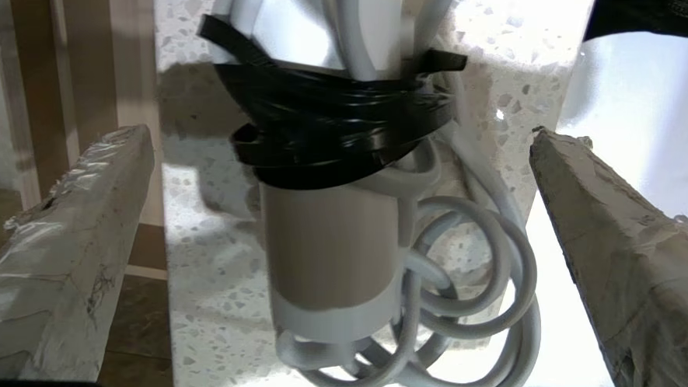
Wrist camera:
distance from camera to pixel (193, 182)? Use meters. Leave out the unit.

0.195

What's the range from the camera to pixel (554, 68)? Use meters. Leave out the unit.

0.176

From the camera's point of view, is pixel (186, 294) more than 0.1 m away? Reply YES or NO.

YES

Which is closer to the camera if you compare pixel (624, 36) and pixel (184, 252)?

pixel (184, 252)

